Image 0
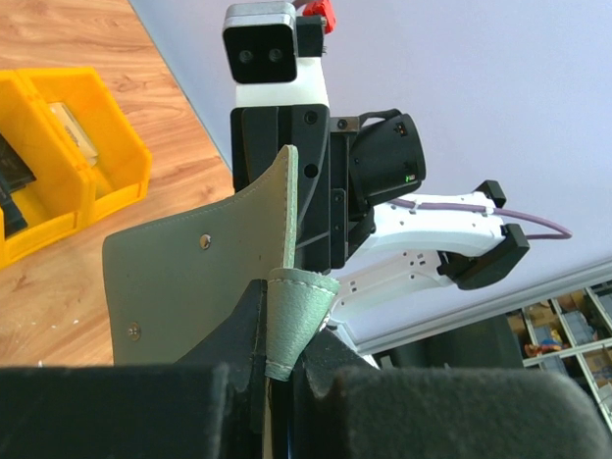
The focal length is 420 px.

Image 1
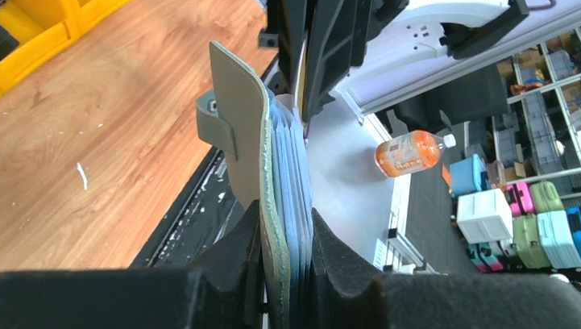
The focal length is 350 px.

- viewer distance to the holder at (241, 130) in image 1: 157 mm
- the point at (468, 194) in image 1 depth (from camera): 3978 mm
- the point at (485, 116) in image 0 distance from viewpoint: 807 mm
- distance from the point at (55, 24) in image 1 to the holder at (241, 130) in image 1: 390 mm
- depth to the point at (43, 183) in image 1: 380 mm
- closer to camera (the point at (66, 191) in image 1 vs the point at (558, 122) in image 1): The point at (66, 191) in image 1
